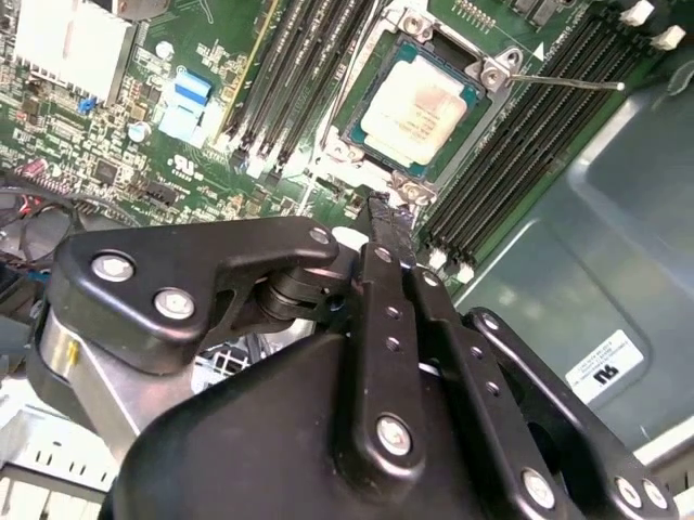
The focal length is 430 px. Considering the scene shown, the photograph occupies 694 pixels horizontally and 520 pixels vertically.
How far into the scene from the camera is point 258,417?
0.06m

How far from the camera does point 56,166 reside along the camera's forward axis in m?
0.24

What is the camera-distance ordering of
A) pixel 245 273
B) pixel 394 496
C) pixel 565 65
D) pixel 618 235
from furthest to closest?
pixel 565 65 > pixel 618 235 > pixel 245 273 > pixel 394 496

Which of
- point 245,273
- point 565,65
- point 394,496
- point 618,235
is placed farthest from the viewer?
point 565,65

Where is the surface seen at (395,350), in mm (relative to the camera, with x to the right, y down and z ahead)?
(10, 18, 83)

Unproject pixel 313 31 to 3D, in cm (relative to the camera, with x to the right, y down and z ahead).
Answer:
(-1.5, -10.6, 20.1)

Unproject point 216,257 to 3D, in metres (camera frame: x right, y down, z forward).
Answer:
(-0.026, 0.000, 0.086)

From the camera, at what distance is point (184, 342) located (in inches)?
2.65

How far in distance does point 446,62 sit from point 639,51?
9.2 centimetres

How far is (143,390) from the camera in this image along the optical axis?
2.64 inches

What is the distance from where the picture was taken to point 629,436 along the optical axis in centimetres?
14.3

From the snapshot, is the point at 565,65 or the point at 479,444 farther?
the point at 565,65

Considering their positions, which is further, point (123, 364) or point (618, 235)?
point (618, 235)

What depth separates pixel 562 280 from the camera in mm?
205

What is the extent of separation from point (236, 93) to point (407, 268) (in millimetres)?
138

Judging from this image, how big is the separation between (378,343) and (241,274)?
3.3cm

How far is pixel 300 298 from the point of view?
0.11 meters

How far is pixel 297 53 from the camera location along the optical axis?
0.674ft

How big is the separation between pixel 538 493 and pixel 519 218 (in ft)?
0.69

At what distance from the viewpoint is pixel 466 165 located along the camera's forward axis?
0.24m

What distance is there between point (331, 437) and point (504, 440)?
1.15 inches

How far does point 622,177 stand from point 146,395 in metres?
0.22

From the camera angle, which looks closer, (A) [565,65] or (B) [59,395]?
(B) [59,395]
